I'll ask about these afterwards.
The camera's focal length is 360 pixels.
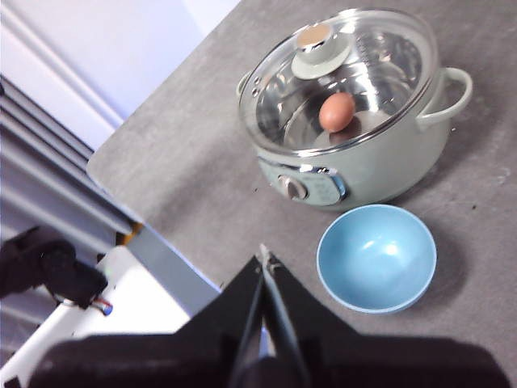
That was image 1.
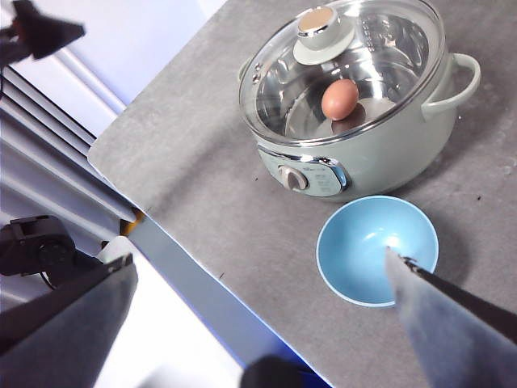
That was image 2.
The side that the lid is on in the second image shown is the right.
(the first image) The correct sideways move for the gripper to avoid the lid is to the left.
